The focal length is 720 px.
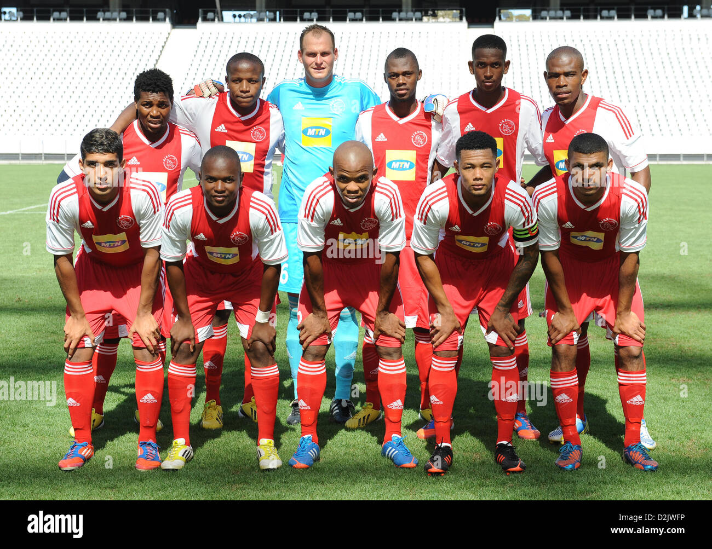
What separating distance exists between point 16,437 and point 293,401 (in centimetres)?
187

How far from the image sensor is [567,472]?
165 inches

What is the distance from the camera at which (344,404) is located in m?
5.23

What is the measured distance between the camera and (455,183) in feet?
14.3

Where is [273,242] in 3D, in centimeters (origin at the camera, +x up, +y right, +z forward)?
(19, -49, 427)

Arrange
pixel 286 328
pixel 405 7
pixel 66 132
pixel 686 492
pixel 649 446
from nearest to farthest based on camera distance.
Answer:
pixel 686 492 < pixel 649 446 < pixel 286 328 < pixel 66 132 < pixel 405 7

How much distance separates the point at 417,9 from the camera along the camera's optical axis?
1660 inches

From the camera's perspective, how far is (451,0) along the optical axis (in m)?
42.6

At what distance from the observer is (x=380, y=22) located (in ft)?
133

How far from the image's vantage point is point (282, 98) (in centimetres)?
556

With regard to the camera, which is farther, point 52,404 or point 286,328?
point 286,328

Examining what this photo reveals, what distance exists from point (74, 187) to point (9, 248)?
28.3 ft

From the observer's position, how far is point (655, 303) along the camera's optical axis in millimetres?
8484

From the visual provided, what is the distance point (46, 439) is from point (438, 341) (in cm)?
263

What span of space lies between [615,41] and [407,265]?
3872 cm

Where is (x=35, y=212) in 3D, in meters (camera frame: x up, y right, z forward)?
(1.39, -7.12, 15.93)

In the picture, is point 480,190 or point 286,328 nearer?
point 480,190

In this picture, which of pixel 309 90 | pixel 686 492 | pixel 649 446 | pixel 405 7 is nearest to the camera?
pixel 686 492

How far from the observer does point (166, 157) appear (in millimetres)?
5035

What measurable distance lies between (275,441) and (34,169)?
26641 mm

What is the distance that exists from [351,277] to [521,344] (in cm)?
134

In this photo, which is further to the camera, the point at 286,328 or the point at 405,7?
the point at 405,7

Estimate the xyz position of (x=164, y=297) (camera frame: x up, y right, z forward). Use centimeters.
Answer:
(-15, -125, 468)
